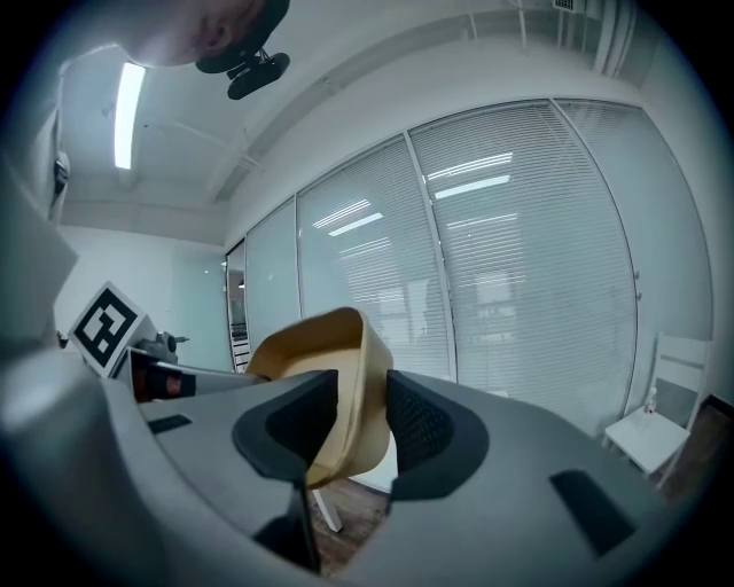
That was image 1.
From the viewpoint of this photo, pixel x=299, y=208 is 1.41 meters away.
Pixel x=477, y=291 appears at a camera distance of 0.76 meters.
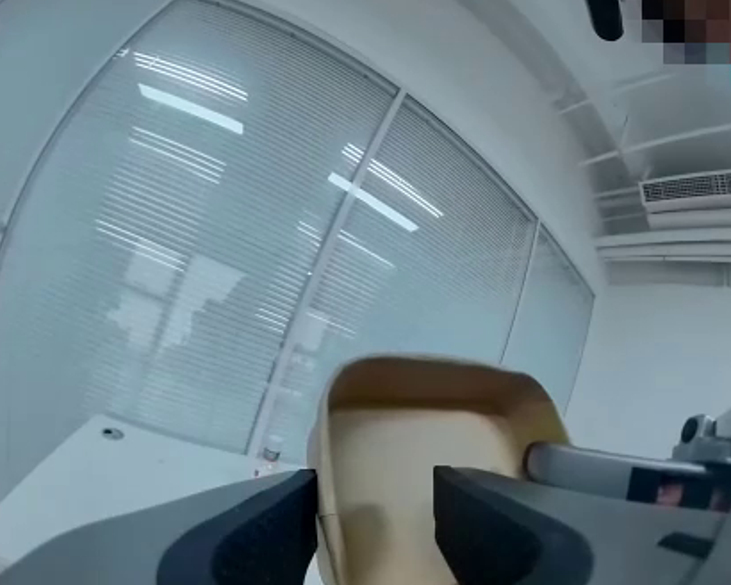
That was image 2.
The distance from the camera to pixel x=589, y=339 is 1.81 meters.
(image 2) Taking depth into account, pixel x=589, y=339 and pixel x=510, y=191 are 1.44 meters apart.
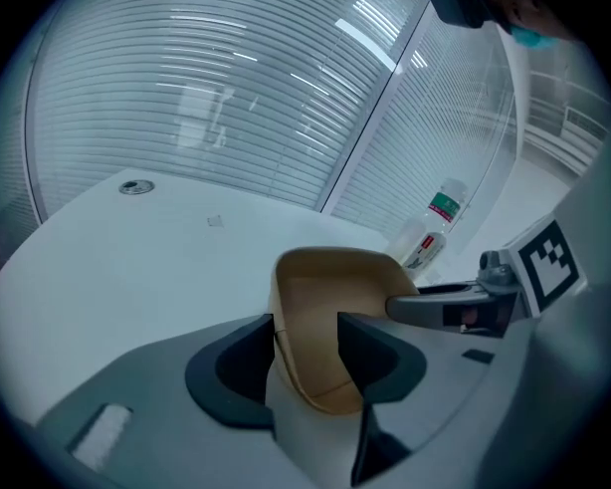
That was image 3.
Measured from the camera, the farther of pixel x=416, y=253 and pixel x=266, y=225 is pixel x=266, y=225.
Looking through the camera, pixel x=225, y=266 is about 0.15 meters away.
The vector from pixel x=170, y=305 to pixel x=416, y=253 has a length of 0.28 meters.
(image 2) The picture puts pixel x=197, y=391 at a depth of 0.75 meters.
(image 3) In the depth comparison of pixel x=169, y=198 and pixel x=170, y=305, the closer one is pixel x=170, y=305.
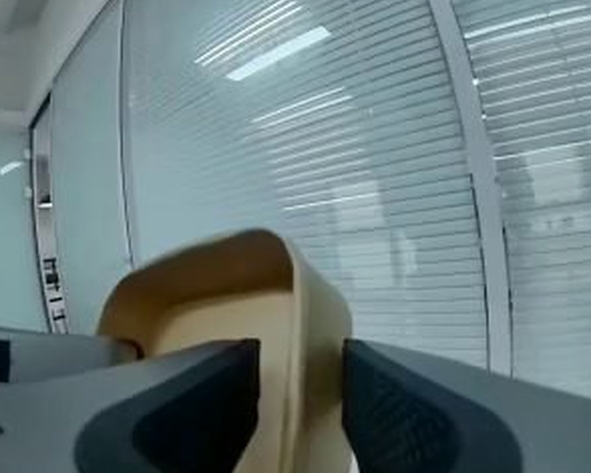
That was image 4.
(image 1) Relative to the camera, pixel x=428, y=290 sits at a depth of 0.89 meters.
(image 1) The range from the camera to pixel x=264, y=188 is 1.75 meters.
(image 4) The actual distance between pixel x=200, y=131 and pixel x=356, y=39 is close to 0.47 meters.
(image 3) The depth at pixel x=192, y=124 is 0.22 meters.
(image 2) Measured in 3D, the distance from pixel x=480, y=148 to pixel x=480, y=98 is 0.37 meters.
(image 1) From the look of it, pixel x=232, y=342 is 2.31 meters from the camera.
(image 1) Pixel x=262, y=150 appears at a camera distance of 1.84 meters.
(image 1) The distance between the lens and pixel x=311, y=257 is 1.31 meters.
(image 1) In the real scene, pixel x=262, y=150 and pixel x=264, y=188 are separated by 0.79 meters, point to point.
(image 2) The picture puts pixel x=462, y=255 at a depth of 1.23 meters.
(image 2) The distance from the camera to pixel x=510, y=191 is 1.40 meters.
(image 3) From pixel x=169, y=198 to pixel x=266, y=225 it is 0.17 meters.
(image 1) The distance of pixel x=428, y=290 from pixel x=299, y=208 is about 1.30 meters.
